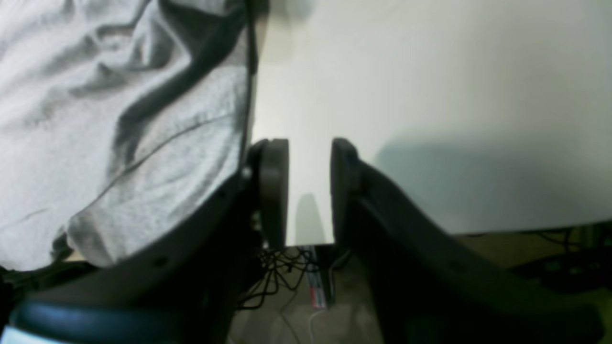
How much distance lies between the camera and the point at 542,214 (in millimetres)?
126

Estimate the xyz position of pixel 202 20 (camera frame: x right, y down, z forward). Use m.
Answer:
(-0.069, -0.100, 0.171)

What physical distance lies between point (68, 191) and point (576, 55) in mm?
380

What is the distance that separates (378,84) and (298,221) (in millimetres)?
96

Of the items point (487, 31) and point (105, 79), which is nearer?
point (487, 31)

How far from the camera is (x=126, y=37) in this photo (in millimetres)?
199

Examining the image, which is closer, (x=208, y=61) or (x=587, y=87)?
(x=587, y=87)

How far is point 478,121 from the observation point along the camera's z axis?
0.421 ft

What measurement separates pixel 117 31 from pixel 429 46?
0.226 m

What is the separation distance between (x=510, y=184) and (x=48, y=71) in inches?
14.47

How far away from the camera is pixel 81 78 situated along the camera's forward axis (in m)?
0.219

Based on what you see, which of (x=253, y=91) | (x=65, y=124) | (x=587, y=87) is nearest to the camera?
(x=587, y=87)

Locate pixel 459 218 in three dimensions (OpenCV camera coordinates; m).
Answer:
(0.080, 0.024, 0.138)

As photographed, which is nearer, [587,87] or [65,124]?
[587,87]

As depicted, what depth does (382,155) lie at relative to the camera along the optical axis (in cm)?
14.7

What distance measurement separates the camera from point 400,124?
14.1 centimetres

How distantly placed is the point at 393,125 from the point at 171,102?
0.158 meters

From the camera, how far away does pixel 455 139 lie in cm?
13.3

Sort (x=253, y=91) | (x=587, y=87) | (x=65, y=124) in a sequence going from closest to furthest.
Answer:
(x=587, y=87), (x=253, y=91), (x=65, y=124)

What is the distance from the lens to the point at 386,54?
138 millimetres

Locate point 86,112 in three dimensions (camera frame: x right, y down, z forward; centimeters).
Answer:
(-19.3, -5.3, 22.7)

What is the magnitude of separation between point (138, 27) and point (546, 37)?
0.245 m

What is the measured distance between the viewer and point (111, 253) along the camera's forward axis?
23.4cm
